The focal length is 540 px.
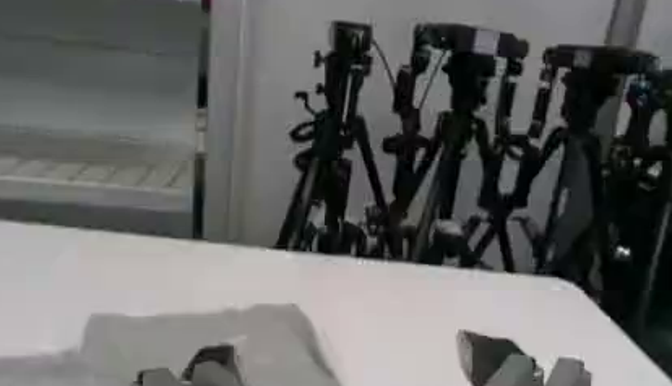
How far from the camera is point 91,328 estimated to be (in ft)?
1.406

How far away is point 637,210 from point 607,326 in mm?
816

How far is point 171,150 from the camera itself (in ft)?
4.236

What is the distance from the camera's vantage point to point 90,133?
1319mm

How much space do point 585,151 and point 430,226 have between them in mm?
375

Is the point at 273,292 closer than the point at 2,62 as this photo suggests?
Yes

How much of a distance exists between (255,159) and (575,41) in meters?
0.998

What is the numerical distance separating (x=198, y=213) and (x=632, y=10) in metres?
1.395

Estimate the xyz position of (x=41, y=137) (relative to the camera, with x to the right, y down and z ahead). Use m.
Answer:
(-0.693, -0.130, 1.281)

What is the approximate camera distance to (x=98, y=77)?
128.8cm

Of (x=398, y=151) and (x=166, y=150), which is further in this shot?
(x=166, y=150)

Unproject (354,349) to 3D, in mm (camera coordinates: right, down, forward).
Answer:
(16, 131, 442)

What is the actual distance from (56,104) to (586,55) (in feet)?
3.946

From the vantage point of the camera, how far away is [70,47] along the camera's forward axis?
1.269 m

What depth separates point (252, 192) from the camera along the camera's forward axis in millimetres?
1560

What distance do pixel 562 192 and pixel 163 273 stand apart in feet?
2.972

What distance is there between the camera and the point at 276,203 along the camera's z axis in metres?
1.582

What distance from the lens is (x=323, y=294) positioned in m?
0.531

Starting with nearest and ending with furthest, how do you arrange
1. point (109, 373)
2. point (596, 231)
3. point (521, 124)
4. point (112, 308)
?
1. point (109, 373)
2. point (112, 308)
3. point (596, 231)
4. point (521, 124)

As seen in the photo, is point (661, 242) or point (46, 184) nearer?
point (46, 184)

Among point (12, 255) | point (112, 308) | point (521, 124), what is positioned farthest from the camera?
point (521, 124)

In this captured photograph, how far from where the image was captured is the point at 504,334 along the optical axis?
489 mm

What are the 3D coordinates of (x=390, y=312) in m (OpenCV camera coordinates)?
(0.052, 0.115, 0.508)
